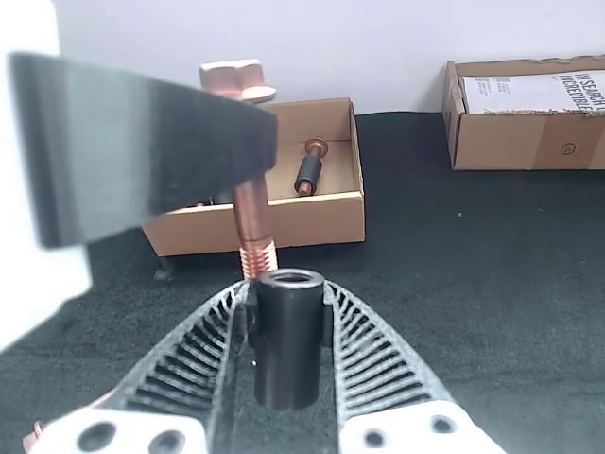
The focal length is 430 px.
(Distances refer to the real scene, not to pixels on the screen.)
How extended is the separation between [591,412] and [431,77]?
1.013ft

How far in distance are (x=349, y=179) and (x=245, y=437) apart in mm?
201

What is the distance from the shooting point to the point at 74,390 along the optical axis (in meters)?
0.243

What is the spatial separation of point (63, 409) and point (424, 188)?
29.1 cm

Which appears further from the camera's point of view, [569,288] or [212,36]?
[212,36]

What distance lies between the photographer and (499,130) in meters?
0.325

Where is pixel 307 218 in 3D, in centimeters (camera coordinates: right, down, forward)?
(0.6, -0.1, 27.3)

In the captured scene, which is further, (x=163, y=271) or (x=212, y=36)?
(x=212, y=36)

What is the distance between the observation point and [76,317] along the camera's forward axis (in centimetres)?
28.7

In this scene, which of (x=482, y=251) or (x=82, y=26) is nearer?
(x=482, y=251)

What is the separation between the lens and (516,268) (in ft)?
0.932

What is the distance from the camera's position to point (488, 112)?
1.055 feet

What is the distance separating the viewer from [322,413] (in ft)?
0.733

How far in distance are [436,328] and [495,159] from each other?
15.9cm

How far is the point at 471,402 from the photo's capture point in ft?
0.722

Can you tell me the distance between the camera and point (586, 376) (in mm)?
224

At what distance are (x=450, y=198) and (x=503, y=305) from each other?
104mm

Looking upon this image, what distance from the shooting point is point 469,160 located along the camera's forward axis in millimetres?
347

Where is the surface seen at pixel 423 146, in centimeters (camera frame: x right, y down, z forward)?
(11.7, -6.9, 39.9)

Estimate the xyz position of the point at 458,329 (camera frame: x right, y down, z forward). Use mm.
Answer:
(95, 65, 254)
